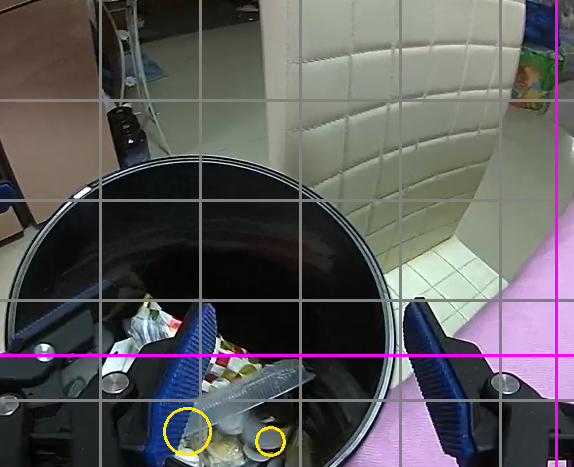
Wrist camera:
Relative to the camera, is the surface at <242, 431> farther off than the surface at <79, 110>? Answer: No
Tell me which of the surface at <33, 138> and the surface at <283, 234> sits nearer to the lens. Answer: The surface at <283, 234>
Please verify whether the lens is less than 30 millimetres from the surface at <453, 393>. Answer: No
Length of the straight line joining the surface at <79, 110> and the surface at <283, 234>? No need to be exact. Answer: 1116 millimetres
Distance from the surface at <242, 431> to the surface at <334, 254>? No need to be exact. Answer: 216 millimetres
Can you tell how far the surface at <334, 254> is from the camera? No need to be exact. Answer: 252 millimetres
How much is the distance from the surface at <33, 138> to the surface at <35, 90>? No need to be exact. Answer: 162 millimetres
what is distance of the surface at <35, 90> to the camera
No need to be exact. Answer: 951 millimetres
